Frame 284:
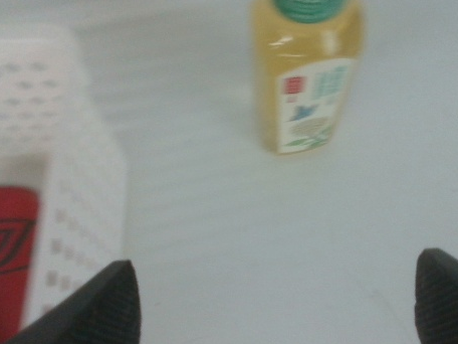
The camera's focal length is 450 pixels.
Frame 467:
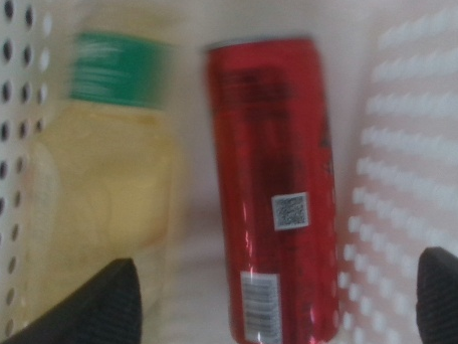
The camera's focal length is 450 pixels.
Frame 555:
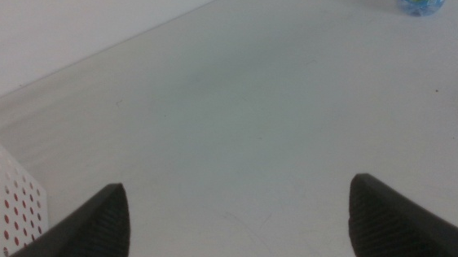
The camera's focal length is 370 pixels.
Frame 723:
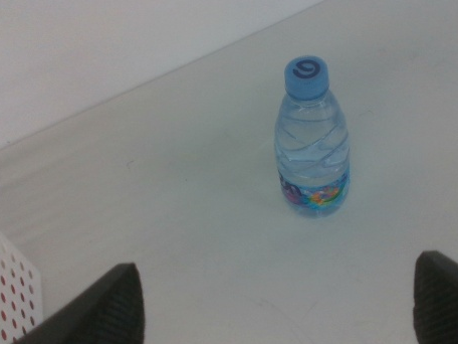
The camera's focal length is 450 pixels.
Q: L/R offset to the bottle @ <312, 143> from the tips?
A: 33 mm to the right
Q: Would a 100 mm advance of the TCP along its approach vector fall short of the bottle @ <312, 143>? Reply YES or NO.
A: YES
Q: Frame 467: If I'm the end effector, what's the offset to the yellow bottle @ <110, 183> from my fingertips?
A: 65 mm to the left, 5 mm up and 64 mm forward
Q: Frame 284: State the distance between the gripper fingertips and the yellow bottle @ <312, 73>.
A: 152 mm
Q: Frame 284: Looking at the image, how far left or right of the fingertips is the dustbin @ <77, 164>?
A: 109 mm to the left
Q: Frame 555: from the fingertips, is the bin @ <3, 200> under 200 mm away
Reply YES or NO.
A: NO
